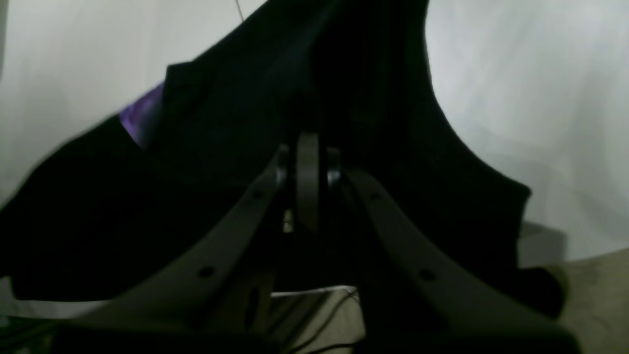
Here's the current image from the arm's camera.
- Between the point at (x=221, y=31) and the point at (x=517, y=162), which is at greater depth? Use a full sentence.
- For the point at (x=221, y=31) versus the point at (x=517, y=162), the deeper object is the point at (x=221, y=31).
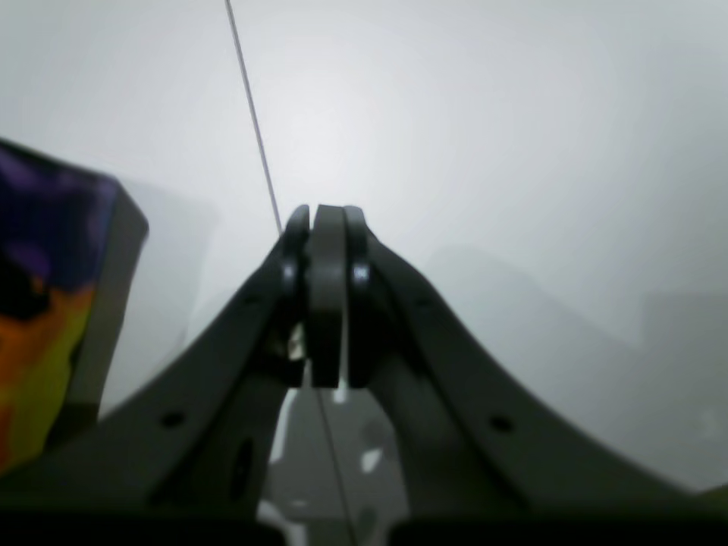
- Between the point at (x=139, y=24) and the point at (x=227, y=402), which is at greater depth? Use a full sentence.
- For the point at (x=139, y=24) versus the point at (x=227, y=402), the deeper object is the point at (x=139, y=24).
